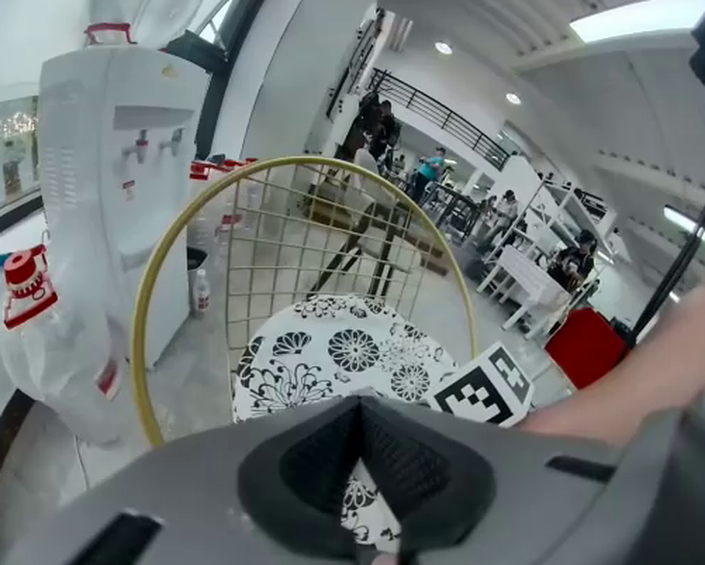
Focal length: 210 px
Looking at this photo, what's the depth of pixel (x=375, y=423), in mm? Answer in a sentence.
Pixel (x=375, y=423) appears at a camera distance of 86 mm.
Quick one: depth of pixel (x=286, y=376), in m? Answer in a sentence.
Looking through the camera, pixel (x=286, y=376) is about 0.28 m away.
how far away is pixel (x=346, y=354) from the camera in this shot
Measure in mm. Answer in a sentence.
The camera is separated from pixel (x=346, y=354) by 370 mm.
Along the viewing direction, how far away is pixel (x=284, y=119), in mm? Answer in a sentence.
Pixel (x=284, y=119) is at a depth of 1159 mm.
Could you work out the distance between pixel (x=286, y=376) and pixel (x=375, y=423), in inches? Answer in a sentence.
The distance from pixel (x=286, y=376) to pixel (x=375, y=423) is 9 in.
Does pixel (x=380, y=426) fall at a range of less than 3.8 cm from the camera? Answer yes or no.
no
